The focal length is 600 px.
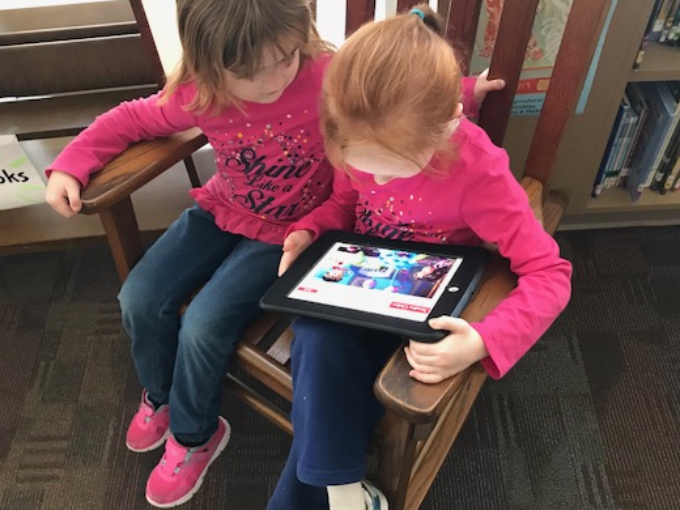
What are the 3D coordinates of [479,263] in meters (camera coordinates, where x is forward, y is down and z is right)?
(0.72, 0.01, 0.17)

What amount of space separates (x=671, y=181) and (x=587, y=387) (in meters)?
0.55

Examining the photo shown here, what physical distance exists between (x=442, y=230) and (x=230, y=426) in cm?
64

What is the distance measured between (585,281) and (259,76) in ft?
3.23

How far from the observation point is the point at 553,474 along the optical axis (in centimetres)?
111

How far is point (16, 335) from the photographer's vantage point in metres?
1.38

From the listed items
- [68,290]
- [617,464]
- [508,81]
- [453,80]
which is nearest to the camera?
[453,80]

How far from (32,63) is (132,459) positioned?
31.4 inches

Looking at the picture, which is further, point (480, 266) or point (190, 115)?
point (190, 115)

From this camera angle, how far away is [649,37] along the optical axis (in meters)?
1.20

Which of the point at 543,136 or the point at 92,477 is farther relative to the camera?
the point at 92,477

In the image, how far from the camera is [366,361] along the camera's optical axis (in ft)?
2.51

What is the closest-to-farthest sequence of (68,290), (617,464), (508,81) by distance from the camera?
(508,81) → (617,464) → (68,290)

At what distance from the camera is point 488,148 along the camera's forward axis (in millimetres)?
743

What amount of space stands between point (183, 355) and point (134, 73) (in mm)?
631

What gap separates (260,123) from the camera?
0.90m

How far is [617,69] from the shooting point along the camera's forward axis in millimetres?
1125

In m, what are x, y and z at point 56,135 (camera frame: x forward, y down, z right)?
(1.19, -0.24, -0.56)

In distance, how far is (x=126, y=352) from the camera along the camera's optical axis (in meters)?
1.33

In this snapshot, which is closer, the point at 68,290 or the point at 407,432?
the point at 407,432

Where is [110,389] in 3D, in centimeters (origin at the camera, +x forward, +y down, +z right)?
(128, 28, -49)

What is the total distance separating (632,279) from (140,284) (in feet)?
3.62

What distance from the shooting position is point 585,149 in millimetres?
1262
